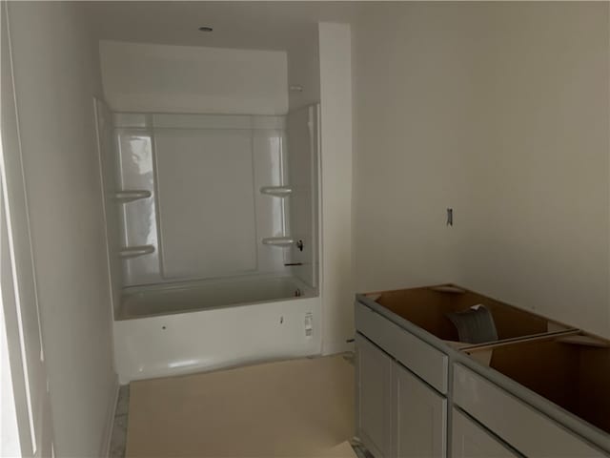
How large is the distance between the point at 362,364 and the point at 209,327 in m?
1.48

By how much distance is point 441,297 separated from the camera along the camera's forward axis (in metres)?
2.20

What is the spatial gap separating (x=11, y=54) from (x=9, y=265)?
0.61 m

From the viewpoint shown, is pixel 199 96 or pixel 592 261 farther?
pixel 199 96

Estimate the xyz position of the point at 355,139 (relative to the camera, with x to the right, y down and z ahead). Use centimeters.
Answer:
(37, -65, 328)

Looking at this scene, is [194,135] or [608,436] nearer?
[608,436]

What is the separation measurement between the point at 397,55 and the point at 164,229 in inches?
93.7

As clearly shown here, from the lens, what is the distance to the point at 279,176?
13.6 feet

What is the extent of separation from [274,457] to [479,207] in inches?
63.1

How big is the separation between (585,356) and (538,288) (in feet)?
1.16

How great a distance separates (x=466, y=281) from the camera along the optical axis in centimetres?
228

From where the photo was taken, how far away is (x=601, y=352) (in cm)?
149

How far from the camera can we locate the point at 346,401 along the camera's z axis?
9.07 ft

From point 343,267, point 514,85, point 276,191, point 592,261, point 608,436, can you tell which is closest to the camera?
point 608,436

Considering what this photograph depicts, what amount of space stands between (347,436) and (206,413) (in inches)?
34.1

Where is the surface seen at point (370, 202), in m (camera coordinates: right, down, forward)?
(0.46, -0.18, 3.12)

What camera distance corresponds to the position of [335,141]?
3.29m

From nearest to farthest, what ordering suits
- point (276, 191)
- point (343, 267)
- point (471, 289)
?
1. point (471, 289)
2. point (343, 267)
3. point (276, 191)

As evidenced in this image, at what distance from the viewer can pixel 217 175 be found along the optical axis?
399 cm

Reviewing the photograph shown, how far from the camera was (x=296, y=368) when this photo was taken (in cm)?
322

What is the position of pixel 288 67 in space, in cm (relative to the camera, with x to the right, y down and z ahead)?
(-15, -142, 393)

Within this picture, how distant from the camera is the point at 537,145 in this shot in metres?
1.81
